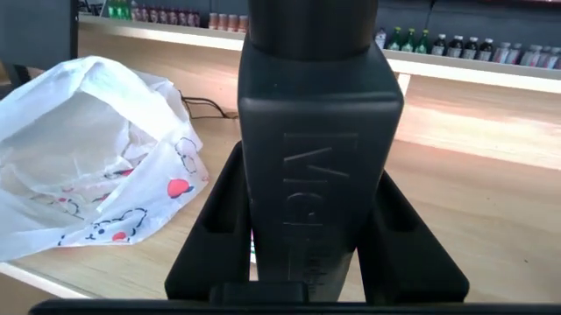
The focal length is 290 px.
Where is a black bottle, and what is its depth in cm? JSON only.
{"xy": [320, 106], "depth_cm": 5.5}
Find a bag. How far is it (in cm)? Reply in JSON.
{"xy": [103, 171], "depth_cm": 41.8}
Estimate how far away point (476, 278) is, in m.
0.301
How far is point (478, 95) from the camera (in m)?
0.503
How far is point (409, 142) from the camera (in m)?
0.586
